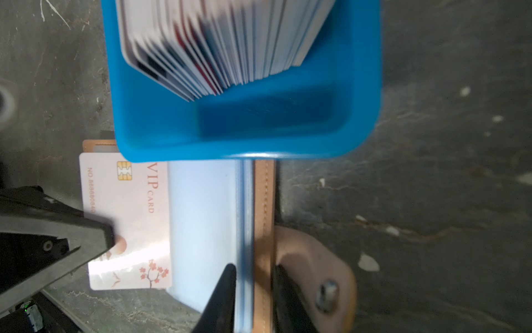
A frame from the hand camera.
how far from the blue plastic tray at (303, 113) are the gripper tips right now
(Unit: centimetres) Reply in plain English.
About 7.7 cm from the blue plastic tray.
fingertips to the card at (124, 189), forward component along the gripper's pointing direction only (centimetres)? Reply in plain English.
Something like 3.8 cm.
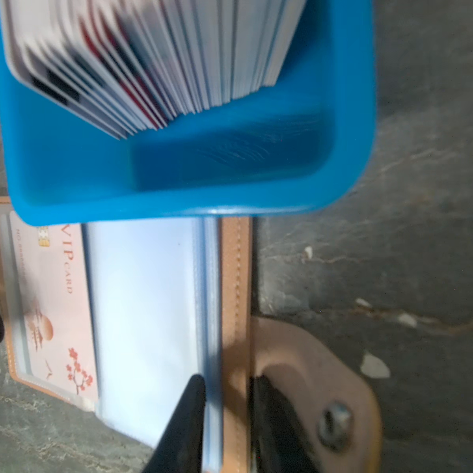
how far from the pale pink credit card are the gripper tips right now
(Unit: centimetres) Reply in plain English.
About 10.2 cm from the pale pink credit card.
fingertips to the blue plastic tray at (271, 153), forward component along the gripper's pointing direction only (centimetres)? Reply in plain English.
Something like 2.5 cm.
